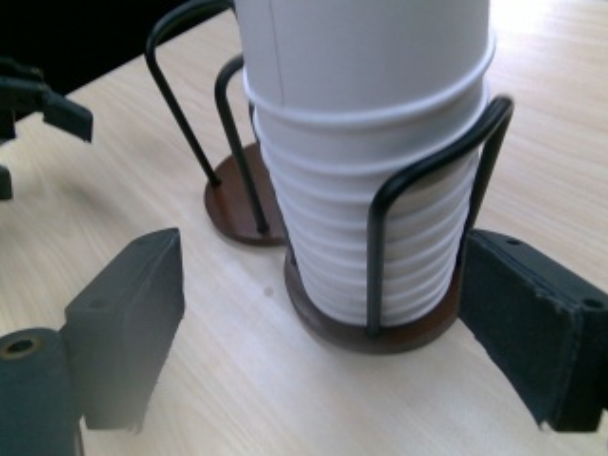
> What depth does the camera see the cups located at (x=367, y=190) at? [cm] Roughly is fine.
14 cm or so.
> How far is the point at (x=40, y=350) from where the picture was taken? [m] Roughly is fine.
Roughly 0.06 m.
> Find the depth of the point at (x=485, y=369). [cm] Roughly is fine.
Depth: 21 cm.
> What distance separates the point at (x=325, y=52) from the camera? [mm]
Depth: 112 mm.
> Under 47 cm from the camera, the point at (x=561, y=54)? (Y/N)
Y.
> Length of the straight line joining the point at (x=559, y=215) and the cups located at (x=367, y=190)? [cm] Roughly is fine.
Roughly 18 cm in a straight line.
